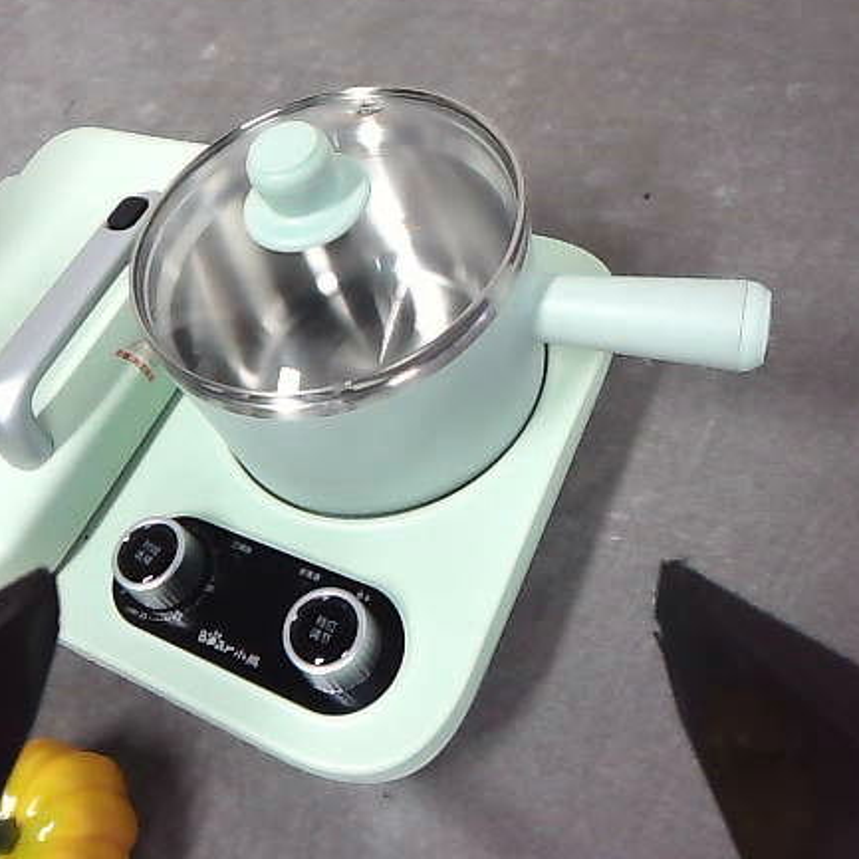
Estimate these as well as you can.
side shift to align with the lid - Left: 9 millimetres
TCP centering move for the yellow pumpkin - Left: 111 millimetres; down: 203 millimetres
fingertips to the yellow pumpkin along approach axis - 155 millimetres
